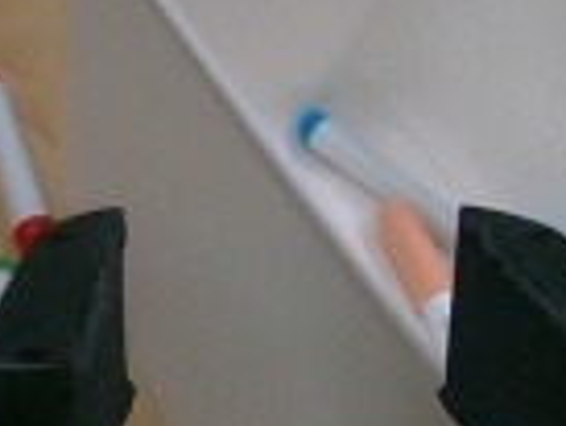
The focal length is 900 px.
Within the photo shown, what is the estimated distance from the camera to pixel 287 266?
17.2cm

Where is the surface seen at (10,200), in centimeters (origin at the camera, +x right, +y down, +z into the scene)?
(-10.0, -0.5, 32.1)

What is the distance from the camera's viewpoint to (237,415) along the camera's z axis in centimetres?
22.3

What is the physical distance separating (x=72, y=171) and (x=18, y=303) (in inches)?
8.70

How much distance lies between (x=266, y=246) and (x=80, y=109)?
112 millimetres

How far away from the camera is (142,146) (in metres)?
0.225

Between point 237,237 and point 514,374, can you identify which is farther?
point 237,237

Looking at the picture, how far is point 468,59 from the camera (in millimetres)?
359

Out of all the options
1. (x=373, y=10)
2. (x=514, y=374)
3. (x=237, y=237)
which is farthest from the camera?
(x=373, y=10)

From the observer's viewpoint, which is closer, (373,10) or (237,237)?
(237,237)

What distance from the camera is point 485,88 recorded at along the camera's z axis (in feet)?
1.178

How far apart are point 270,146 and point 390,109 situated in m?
0.227

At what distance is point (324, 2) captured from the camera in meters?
0.344

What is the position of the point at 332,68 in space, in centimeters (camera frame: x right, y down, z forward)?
(1.9, -5.9, 37.0)

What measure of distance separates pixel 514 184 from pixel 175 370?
16.8 cm

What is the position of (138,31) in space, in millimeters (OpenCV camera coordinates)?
(-33, -41, 203)

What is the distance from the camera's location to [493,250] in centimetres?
9.2

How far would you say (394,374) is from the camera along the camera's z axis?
0.462ft

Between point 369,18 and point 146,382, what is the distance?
0.554ft

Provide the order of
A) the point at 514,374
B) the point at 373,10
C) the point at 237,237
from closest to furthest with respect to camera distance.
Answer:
the point at 514,374, the point at 237,237, the point at 373,10

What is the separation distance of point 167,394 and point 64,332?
0.203m

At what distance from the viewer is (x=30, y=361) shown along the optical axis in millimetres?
71
